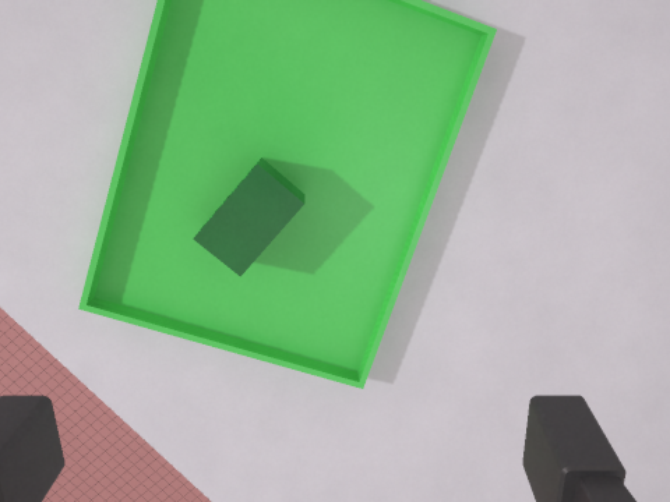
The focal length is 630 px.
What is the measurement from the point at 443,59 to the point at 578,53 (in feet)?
0.259

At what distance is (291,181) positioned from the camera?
36.2cm

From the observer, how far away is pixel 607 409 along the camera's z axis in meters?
0.411

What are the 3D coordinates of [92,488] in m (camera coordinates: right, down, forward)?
(-0.530, 0.521, 1.390)

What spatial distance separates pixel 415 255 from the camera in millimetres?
379

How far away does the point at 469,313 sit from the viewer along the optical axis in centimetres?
39.0

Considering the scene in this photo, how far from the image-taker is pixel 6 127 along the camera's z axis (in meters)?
0.351

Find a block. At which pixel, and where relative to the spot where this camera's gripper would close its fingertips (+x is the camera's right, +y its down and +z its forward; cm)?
(250, 218), offset (-3.7, -4.9, 22.3)

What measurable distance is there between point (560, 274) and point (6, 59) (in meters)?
0.340

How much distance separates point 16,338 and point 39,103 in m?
1.099

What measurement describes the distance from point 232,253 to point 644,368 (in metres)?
0.277

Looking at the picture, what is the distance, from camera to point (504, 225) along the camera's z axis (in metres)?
0.377

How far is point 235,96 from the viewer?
349 millimetres

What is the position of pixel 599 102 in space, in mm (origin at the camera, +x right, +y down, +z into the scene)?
(154, -87, 361)

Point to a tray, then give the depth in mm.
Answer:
(317, 123), 354 mm

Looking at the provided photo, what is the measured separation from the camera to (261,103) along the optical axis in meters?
0.350
